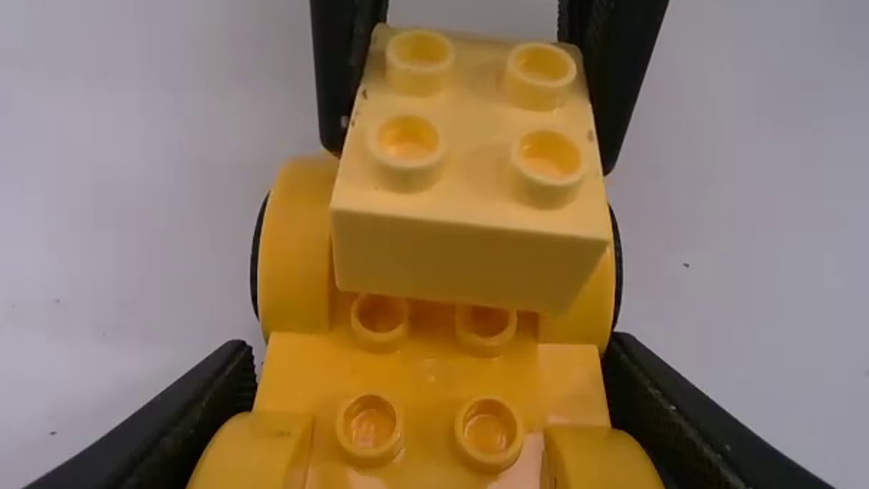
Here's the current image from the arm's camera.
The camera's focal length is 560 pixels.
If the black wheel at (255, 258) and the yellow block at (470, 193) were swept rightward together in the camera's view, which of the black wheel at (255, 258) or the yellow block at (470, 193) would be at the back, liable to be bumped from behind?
the black wheel

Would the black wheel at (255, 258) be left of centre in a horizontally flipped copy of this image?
no

